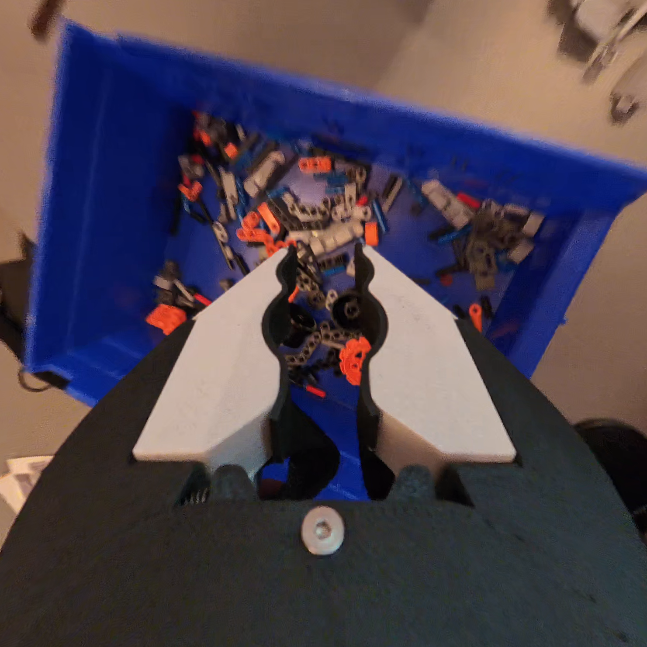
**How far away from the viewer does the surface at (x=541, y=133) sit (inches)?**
The camera sees the surface at (x=541, y=133) at a depth of 8.1 in.

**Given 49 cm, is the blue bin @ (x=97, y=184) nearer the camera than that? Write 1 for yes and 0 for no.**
1

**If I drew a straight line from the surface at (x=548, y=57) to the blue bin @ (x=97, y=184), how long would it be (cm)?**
The vector from the surface at (x=548, y=57) to the blue bin @ (x=97, y=184) has a length of 28.9 cm.

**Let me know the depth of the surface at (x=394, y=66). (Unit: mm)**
Along the camera's viewing axis, the surface at (x=394, y=66) is 216 mm out.

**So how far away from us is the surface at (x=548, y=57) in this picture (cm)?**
In camera coordinates, the surface at (x=548, y=57) has a depth of 19.2 cm.

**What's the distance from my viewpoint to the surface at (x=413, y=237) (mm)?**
Measured from the camera, the surface at (x=413, y=237) is 240 mm away.

